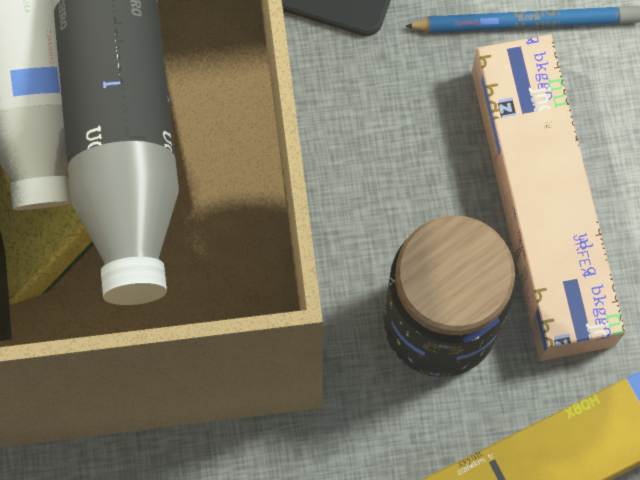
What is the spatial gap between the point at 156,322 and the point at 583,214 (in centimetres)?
25.1

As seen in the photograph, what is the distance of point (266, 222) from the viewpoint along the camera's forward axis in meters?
1.019

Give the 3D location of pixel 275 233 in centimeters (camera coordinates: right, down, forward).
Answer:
(-2.6, -0.4, 101.8)

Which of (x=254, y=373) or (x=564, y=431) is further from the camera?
(x=564, y=431)

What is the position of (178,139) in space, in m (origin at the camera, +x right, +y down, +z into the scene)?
(-0.084, -0.059, 1.033)

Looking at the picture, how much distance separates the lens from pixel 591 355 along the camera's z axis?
100.1cm

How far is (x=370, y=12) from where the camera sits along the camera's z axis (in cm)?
104.9

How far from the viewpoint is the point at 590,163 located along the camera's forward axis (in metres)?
1.032

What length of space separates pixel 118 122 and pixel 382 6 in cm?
27.4

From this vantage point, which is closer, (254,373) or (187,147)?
(254,373)

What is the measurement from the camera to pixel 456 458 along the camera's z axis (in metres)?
0.985

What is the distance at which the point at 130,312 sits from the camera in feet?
3.297

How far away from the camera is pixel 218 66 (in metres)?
1.045

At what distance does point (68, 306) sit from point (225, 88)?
160mm

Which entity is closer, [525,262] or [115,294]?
[115,294]

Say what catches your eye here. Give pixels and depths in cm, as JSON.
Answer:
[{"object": "box", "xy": [546, 198], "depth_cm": 98.5}, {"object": "pen", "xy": [528, 19], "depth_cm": 104.6}]

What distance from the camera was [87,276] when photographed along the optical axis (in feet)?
3.316

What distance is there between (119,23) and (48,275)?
0.580ft
